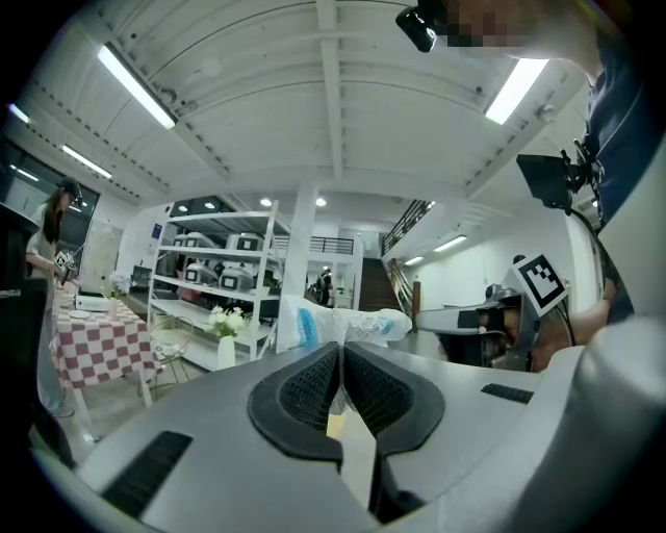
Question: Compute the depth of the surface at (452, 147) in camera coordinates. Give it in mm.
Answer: 1373 mm.

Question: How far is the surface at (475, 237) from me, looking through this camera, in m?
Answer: 3.023 m.

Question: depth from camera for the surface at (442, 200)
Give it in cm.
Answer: 205.4 cm.

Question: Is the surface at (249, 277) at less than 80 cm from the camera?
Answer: No.

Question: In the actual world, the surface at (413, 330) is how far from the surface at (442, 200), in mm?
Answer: 2920 mm.

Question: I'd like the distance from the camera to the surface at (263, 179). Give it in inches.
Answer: 83.5 in.

